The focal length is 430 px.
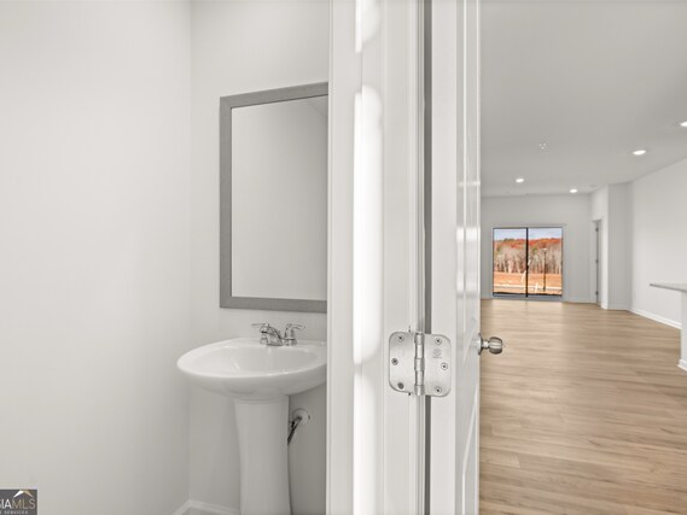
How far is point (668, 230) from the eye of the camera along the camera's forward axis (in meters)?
7.10

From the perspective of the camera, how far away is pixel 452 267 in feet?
1.84

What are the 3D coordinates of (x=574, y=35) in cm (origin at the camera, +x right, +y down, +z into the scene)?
(157, -151, 289)

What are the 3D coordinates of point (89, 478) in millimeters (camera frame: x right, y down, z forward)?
(-868, 756, 1466)

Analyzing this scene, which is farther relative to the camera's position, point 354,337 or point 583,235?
point 583,235

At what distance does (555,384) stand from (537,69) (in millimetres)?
2765

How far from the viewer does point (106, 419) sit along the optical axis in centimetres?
153

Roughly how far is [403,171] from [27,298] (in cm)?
128

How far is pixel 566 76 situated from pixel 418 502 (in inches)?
156

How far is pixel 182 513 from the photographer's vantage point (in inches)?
73.7

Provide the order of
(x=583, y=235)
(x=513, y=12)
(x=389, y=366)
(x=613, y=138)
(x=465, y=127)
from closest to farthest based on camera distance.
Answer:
(x=389, y=366) < (x=465, y=127) < (x=513, y=12) < (x=613, y=138) < (x=583, y=235)

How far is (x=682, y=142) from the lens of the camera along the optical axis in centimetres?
566

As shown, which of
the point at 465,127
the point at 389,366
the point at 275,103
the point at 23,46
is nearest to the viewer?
the point at 389,366

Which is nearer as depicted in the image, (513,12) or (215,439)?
(215,439)

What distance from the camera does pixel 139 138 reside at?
167 centimetres

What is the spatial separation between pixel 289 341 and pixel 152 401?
61 centimetres

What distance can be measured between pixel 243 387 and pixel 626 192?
10.0m

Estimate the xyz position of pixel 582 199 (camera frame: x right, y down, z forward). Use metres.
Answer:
(5.97, -1.45, 10.61)

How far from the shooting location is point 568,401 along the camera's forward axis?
3483 mm

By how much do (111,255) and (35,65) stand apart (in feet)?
2.08

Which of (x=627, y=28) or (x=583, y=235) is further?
(x=583, y=235)

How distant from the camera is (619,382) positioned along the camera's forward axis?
13.0 feet

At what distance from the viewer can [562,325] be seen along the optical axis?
23.5 ft
